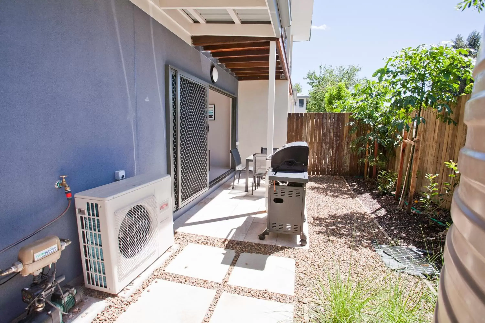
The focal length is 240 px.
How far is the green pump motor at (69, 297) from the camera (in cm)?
172.8
